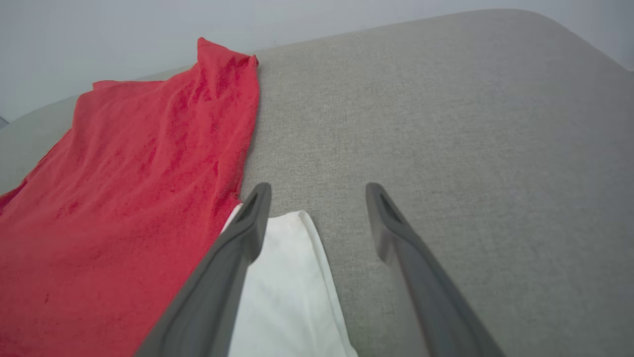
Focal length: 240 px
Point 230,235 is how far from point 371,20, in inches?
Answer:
23.1 in.
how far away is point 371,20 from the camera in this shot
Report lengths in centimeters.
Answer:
52.0 cm.
